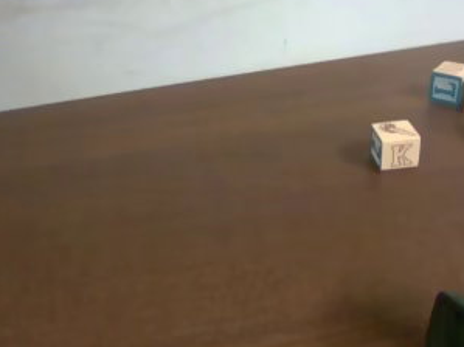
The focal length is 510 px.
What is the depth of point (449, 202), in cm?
37.1
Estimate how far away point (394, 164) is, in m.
0.410
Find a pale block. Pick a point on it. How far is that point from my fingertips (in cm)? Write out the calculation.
Where the fingertips would meet: pixel (179, 323), depth ≈ 9.5 cm
Pale block: pixel (394, 141), depth ≈ 39.9 cm
Forward = object depth - fingertip depth = 39.9 - 9.5 = 30.4 cm
Right of the fingertips ≈ 16.8 cm
Down from the fingertips ≈ -3.6 cm
Total distance = √(forward² + right² + down²) = √(30.4² + 16.8² + (-3.6)²) = 34.9 cm
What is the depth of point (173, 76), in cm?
62.2
